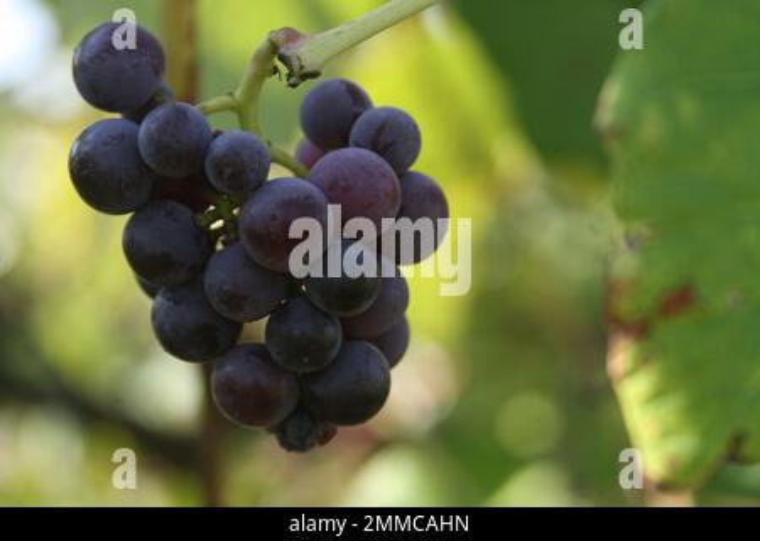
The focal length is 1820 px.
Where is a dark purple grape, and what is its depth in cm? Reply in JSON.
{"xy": [110, 168], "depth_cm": 32.5}
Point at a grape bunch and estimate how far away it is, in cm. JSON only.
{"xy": [249, 240], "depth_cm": 32.1}
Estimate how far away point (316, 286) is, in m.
0.33
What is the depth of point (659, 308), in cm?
38.5
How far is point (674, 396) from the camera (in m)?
0.39
